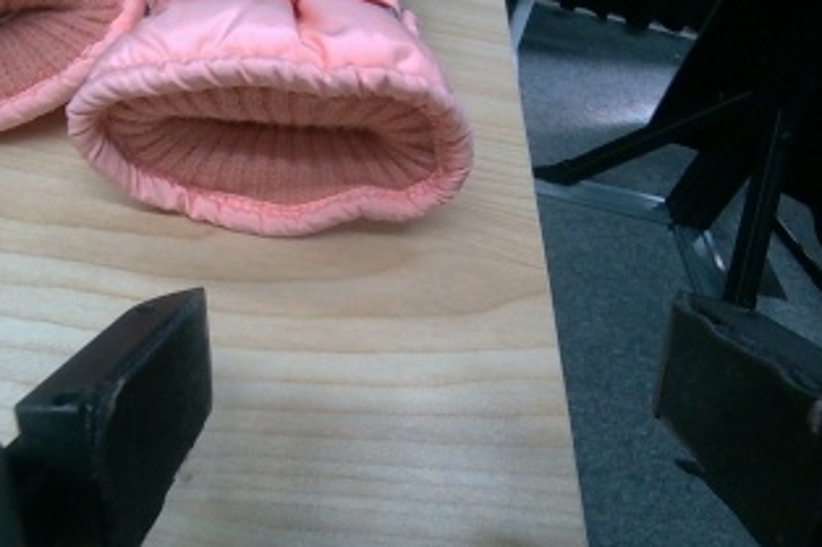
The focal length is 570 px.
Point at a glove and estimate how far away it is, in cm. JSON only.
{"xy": [268, 119], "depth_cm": 14.1}
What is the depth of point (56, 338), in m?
0.13
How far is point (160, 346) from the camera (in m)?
0.08
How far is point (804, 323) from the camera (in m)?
1.11
